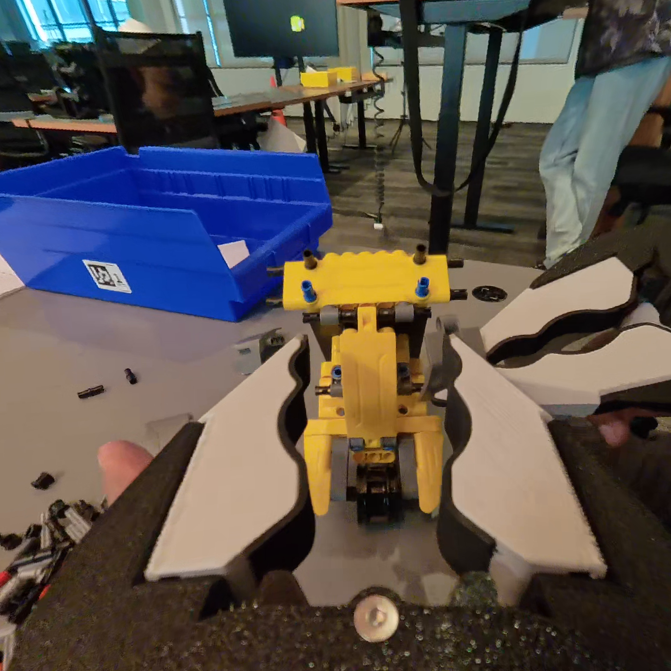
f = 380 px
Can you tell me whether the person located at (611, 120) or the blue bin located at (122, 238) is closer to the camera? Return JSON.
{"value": "blue bin"}
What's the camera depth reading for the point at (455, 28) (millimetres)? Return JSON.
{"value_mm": 1283}
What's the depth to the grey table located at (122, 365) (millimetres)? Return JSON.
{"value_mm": 328}
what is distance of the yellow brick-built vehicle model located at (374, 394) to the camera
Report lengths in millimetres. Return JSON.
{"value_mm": 152}
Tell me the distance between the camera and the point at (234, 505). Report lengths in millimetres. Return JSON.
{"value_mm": 71}
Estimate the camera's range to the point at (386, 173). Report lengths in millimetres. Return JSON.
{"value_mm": 3972}
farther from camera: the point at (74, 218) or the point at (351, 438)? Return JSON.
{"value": "point at (74, 218)"}
